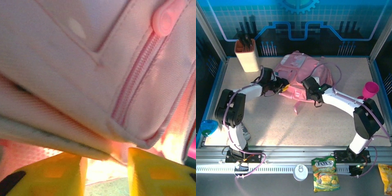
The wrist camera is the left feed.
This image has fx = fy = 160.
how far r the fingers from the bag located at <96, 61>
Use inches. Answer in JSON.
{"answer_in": 2.2}
